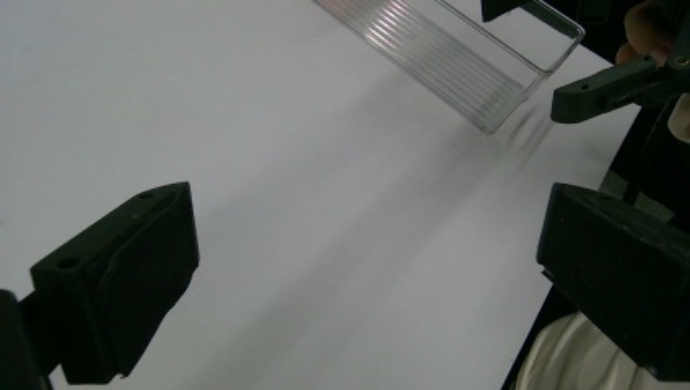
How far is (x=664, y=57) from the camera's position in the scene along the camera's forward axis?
0.551ft

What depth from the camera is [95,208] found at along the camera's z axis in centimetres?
20.7

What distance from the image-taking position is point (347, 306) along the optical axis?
0.21 meters

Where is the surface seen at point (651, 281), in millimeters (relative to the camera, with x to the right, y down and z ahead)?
(56, 16, 64)

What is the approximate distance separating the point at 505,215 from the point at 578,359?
0.11 metres

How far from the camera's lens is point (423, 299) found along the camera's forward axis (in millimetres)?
228

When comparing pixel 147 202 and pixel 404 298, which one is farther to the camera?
pixel 404 298

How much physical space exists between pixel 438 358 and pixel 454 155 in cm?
16.3

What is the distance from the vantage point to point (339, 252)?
0.23 metres

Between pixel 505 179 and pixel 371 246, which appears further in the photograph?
pixel 505 179

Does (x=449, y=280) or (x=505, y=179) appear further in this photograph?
(x=505, y=179)

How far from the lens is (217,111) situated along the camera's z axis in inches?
10.39

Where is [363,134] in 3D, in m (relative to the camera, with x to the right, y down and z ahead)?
(0.015, -0.050, 0.287)

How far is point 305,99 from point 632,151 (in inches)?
13.53

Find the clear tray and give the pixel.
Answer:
(456, 62)

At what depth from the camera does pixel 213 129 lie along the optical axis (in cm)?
25.5

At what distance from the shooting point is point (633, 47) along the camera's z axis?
0.19 m

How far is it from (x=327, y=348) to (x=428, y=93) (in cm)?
24.2
